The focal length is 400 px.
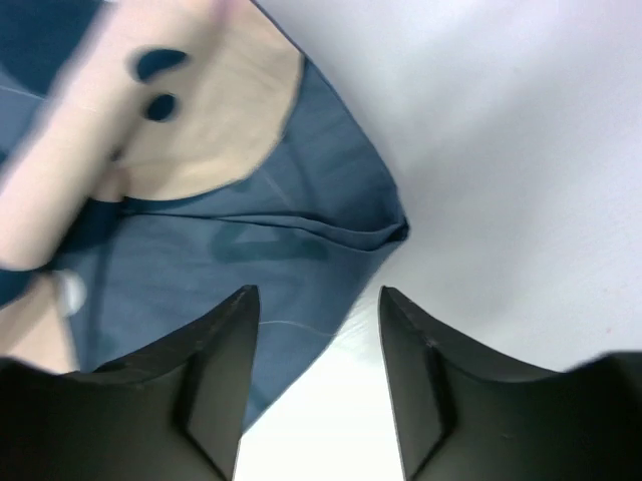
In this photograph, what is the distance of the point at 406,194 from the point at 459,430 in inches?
5.07

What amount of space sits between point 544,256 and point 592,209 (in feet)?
0.092

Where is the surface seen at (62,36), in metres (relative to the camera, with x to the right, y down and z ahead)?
(-0.111, -0.089, 0.171)

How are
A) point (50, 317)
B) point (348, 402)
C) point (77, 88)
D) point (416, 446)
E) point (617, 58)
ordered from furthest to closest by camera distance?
point (348, 402)
point (50, 317)
point (617, 58)
point (77, 88)
point (416, 446)

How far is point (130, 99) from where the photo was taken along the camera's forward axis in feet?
0.414

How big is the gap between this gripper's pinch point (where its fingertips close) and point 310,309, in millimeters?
50

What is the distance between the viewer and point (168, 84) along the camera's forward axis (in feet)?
0.445

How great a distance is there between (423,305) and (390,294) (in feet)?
0.223

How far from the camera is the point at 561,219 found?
0.176m

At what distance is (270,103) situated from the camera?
15.3cm

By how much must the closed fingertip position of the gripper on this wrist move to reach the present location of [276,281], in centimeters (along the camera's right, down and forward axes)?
(-2.0, 0.0, 4.6)

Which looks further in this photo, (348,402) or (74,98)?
(348,402)

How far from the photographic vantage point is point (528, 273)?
0.602 feet

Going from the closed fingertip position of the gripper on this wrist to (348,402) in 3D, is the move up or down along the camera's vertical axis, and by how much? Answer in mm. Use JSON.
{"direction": "down", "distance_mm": 66}

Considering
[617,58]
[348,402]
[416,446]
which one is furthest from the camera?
[348,402]

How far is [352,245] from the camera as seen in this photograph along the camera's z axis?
16.7 cm

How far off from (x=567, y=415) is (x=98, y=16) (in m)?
0.209

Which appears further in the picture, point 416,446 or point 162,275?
point 162,275

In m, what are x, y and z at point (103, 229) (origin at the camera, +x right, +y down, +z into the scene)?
(-0.098, -0.004, 0.180)

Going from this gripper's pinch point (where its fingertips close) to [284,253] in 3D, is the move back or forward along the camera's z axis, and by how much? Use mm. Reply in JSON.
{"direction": "forward", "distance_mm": 39}

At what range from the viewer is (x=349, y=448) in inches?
8.58

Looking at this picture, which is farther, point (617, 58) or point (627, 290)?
point (627, 290)

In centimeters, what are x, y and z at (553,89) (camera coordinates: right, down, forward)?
(9.8, -6.2, 16.2)

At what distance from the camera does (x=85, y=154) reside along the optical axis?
0.133 m

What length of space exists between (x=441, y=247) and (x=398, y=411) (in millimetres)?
93

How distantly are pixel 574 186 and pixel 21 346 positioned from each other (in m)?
0.262

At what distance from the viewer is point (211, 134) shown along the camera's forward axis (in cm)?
16.6
